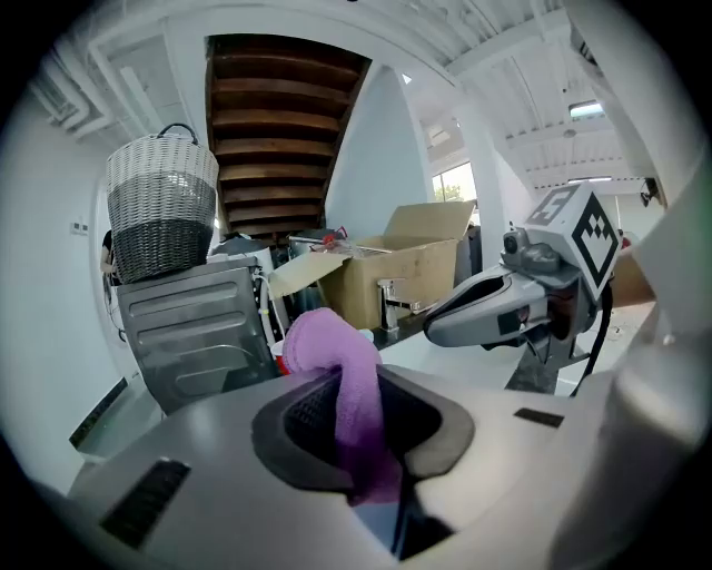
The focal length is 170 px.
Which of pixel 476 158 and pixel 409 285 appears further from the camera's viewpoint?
pixel 476 158

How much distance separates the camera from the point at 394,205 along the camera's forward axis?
4.050 feet

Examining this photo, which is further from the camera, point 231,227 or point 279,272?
point 231,227

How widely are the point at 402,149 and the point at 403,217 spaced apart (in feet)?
1.78

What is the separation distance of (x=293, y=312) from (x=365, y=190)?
1.43m

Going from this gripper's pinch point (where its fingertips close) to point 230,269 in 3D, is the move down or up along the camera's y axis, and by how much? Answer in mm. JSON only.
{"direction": "up", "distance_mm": 95}

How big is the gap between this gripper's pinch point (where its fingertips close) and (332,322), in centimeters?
3.7

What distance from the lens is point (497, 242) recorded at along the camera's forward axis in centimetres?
126.3

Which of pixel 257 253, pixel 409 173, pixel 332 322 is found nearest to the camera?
pixel 332 322

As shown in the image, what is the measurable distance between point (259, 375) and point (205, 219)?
52.4 centimetres

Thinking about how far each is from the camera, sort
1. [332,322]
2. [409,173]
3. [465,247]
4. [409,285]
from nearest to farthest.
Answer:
[332,322]
[409,285]
[409,173]
[465,247]

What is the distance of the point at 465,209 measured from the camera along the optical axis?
0.75m

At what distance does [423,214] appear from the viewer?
0.96m

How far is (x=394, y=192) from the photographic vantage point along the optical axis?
3.943ft

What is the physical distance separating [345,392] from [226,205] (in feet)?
7.62

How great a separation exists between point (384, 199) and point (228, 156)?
153.4cm

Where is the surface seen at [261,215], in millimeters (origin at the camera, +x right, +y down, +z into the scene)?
(-1211, -869, 1887)

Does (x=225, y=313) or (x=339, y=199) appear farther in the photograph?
(x=339, y=199)

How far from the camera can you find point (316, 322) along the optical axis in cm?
11.0

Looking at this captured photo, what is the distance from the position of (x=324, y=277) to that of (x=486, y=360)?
695 millimetres

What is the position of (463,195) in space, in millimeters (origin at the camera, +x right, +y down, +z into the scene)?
(2003, -1660, 2633)

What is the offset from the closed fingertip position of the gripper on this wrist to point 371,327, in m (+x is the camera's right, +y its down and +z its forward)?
(0.043, 0.107, 0.478)

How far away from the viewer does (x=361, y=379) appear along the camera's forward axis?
7.9 cm

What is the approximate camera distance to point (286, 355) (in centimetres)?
10.6

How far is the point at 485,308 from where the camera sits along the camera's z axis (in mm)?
111

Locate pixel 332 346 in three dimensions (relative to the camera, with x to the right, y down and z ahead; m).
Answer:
(-0.015, 0.039, 0.098)

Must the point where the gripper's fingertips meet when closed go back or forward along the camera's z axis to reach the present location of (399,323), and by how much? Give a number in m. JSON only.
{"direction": "forward", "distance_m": 0.479}
